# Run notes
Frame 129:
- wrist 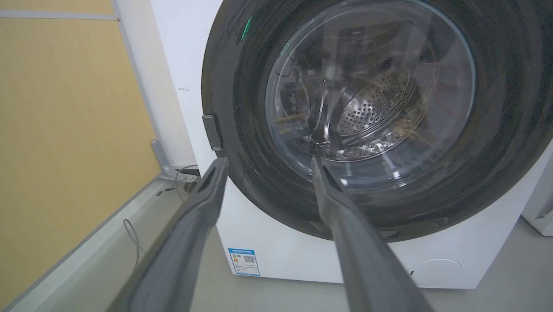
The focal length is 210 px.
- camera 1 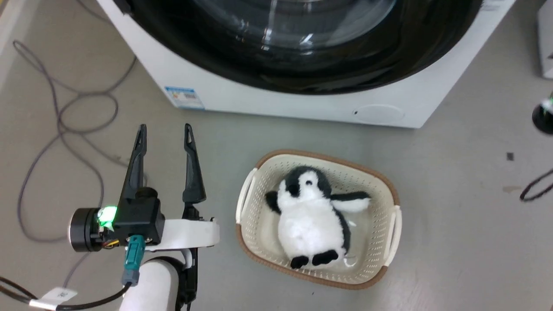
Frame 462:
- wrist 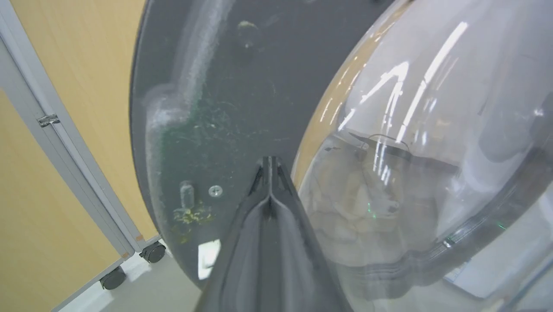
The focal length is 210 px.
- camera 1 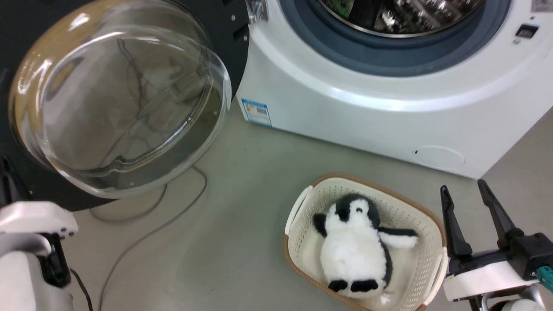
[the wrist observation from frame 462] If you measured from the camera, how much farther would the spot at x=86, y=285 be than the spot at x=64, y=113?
Approx. 17.6 cm.

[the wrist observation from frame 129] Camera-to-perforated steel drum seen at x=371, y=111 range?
Approx. 36.3 cm.

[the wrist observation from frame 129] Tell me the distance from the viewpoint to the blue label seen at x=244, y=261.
Approx. 54.4 cm.

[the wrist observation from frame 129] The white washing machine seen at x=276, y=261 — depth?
Approx. 52.0 cm.

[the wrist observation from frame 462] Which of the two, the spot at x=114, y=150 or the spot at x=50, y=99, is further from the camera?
The spot at x=114, y=150.

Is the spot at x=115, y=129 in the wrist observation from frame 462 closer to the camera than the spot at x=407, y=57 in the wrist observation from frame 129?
No.

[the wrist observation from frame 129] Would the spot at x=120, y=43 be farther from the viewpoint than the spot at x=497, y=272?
Yes.

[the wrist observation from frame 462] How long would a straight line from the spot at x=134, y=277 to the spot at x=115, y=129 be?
Approx. 50.0 cm.

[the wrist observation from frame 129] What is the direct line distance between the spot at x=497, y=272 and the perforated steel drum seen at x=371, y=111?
Approx. 59.7 cm.

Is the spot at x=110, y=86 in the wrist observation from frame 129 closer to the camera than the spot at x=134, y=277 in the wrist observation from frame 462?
No.

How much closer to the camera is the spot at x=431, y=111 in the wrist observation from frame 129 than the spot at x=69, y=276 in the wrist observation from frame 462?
15.5 cm.

